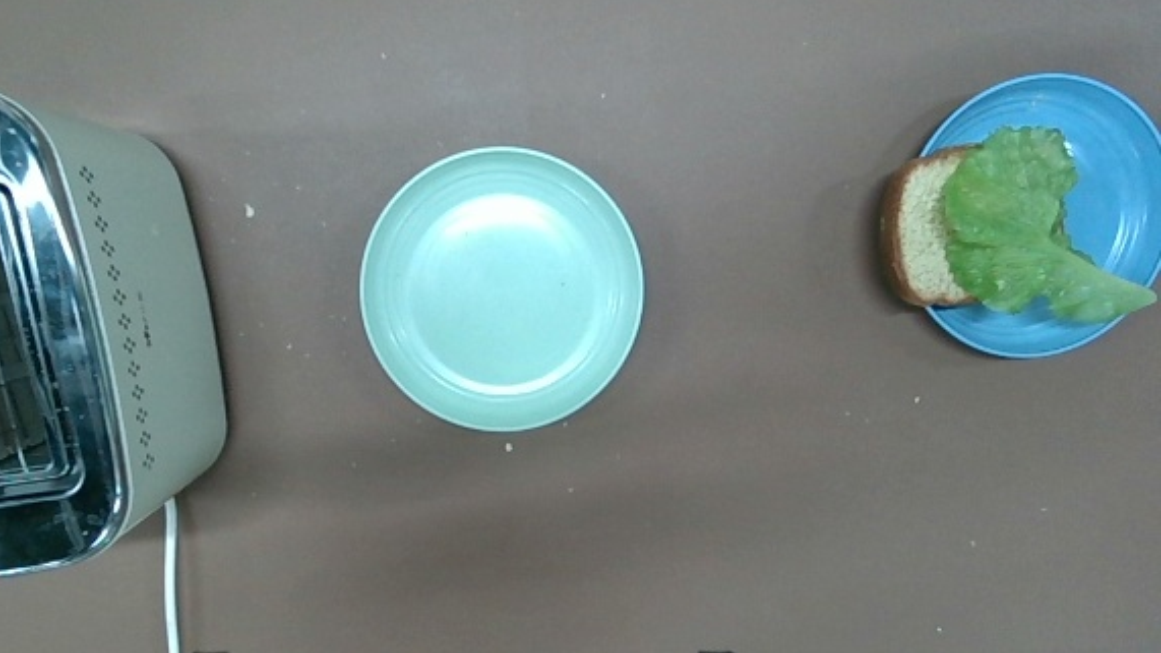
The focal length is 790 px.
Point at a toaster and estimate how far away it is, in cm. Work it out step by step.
Pixel: (37, 230)
Edges: (42, 110), (42, 568)
Apparent span = 568 - 110 = 458 px
True span ≈ 23.6 cm
Distance from the camera = focal length * true span / apparent span = 790 * 23.6 / 458 = 40.7 cm
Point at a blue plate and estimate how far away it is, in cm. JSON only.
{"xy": [1113, 218], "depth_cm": 57.1}
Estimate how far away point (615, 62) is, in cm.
55.2
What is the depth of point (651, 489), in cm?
60.5
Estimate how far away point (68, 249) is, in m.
0.39
